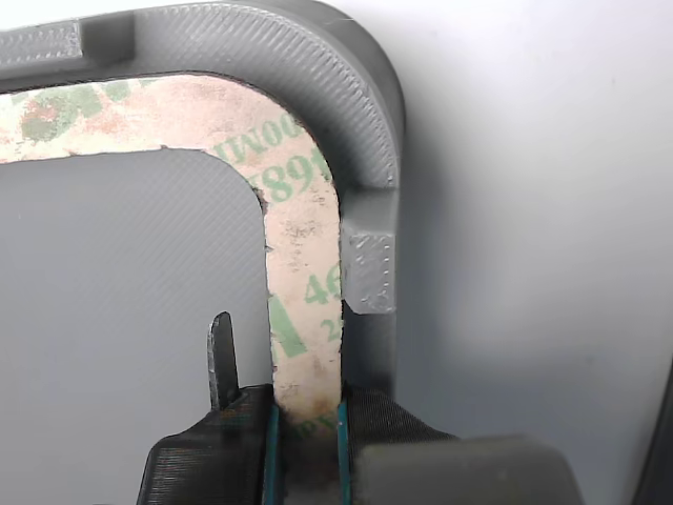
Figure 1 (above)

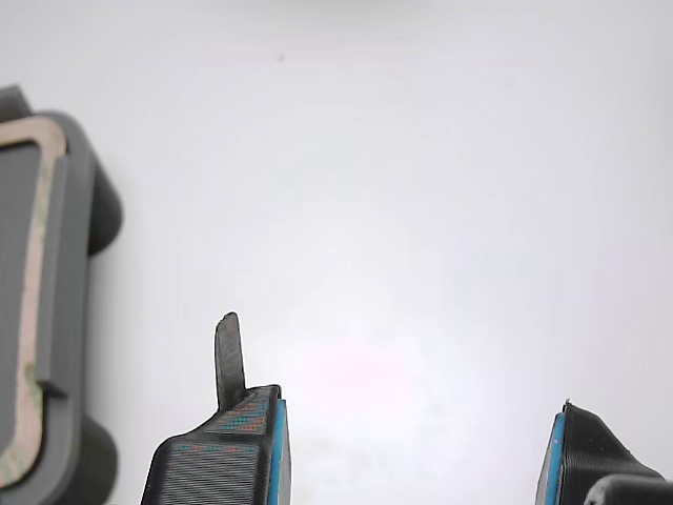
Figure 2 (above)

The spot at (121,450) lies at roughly 28 centimeters from the camera.
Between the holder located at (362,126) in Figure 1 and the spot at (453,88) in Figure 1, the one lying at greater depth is the spot at (453,88) in Figure 1.
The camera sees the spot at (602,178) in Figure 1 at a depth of 16 centimeters.
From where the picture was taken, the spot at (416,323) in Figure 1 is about 18 centimeters away.
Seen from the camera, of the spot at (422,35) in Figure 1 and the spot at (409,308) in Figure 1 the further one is the spot at (409,308) in Figure 1.
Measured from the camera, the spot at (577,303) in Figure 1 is 18 centimeters away.
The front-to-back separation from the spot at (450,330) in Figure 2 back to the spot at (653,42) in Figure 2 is 7 centimeters.
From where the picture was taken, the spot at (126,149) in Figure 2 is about 34 centimeters away.
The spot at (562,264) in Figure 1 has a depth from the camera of 17 centimeters.
